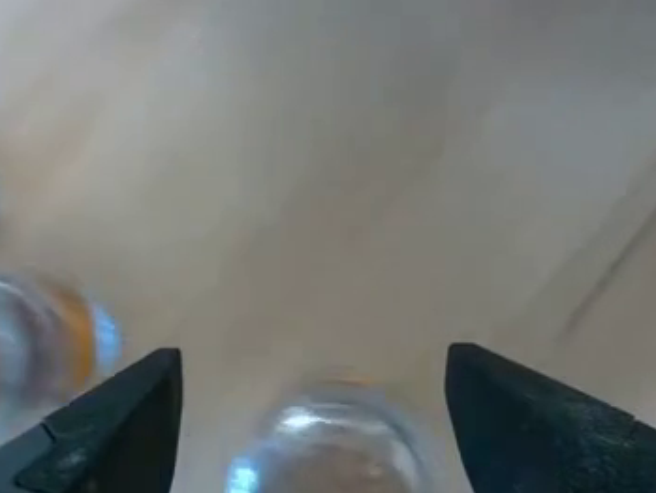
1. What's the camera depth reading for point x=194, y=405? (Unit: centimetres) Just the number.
16.2
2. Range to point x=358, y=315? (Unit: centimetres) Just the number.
16.4
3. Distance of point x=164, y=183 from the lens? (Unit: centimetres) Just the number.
16.9
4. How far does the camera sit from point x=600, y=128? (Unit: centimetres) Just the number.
16.6
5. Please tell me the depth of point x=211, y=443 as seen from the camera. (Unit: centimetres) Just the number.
16.1
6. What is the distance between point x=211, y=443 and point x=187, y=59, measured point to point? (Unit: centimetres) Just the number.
10.8
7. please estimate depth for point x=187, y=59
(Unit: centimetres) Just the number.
17.2
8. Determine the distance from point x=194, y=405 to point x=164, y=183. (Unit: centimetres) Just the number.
6.2
